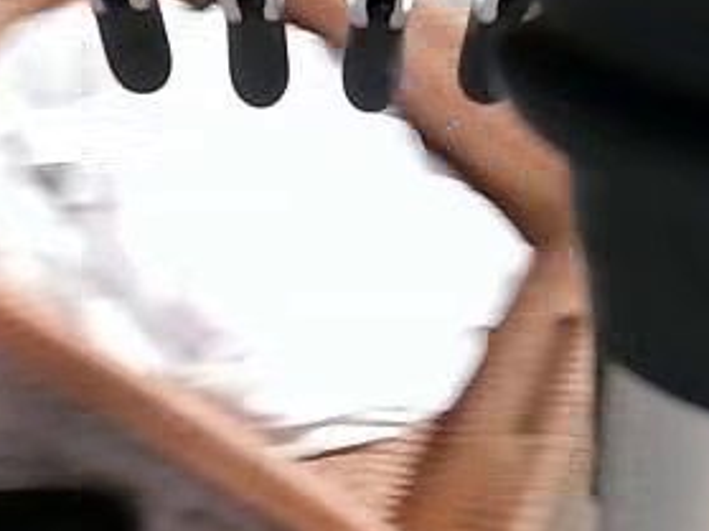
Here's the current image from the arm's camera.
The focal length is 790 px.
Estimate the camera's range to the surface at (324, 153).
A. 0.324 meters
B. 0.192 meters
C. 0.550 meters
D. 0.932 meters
C. 0.550 meters
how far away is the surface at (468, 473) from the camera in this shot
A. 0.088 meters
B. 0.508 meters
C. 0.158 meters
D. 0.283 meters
B. 0.508 meters
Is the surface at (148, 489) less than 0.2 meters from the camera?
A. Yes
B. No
B. No
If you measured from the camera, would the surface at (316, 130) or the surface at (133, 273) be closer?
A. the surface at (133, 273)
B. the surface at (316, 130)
A. the surface at (133, 273)
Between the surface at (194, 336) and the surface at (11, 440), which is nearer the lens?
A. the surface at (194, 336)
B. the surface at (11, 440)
A. the surface at (194, 336)
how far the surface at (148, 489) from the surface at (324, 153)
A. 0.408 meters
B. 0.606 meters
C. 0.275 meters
C. 0.275 meters
